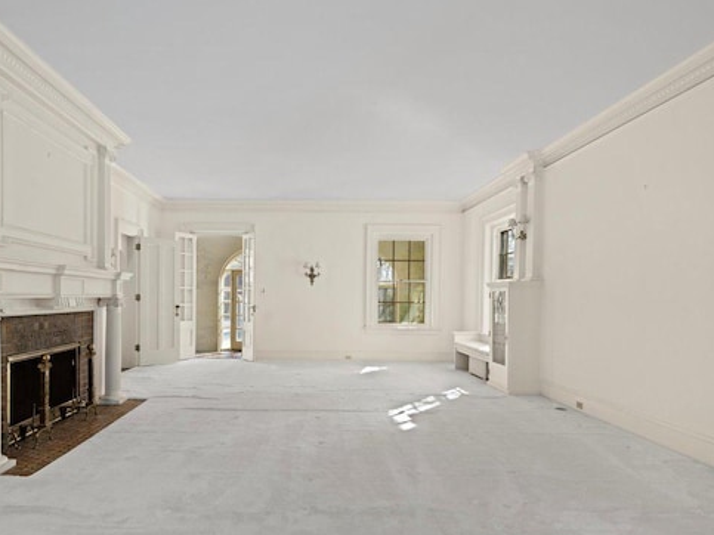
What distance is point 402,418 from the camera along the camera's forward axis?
4530 mm

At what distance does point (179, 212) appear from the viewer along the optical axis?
8090mm

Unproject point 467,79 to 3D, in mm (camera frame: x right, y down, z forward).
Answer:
(790, -1364, 3488)

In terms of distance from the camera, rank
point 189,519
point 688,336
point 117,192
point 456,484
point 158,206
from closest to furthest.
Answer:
point 189,519 → point 456,484 → point 688,336 → point 117,192 → point 158,206

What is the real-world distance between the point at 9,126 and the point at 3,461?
2.24 metres

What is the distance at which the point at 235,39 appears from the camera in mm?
2857

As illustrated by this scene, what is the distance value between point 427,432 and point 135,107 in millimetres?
3722

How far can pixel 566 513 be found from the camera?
8.87 ft

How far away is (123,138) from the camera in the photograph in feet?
15.1

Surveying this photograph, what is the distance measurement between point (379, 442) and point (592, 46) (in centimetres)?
313

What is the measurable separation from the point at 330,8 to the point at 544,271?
4.16 m

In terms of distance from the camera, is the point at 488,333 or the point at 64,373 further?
the point at 488,333

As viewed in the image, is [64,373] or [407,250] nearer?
[64,373]

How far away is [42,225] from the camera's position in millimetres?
3533

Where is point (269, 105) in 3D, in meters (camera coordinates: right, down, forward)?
(-0.73, -1.34, 3.86)

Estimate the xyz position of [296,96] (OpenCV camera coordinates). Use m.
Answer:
(-0.48, -1.35, 3.69)

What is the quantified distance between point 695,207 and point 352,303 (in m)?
5.46

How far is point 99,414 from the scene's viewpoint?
14.2ft

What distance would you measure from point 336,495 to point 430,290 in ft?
19.5

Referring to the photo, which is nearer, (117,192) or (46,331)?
(46,331)

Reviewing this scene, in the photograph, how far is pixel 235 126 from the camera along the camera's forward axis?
433cm

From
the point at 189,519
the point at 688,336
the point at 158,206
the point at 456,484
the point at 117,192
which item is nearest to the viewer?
the point at 189,519

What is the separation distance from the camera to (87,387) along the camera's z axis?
4.40m
